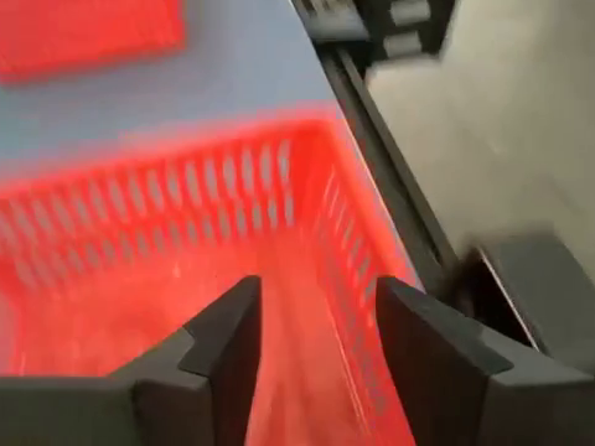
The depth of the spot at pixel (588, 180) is 1032 mm.
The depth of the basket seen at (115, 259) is 186 mm.
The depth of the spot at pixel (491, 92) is 1228 mm.
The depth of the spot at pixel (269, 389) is 156 mm.
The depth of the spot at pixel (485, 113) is 1176 mm.
